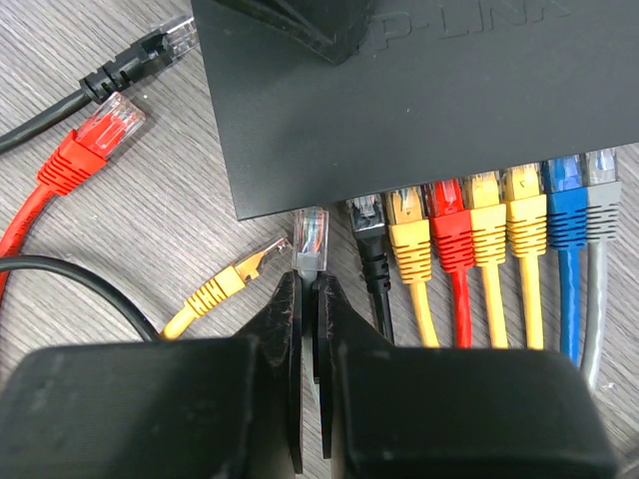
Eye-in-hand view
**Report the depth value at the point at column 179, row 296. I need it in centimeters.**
15.0 cm

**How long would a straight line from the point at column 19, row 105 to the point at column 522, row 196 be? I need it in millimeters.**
185 mm

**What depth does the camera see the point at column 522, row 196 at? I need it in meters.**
0.138 m

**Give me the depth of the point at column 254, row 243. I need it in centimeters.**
15.0 cm

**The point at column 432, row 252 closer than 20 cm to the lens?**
yes

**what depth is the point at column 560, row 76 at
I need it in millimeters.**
125 mm

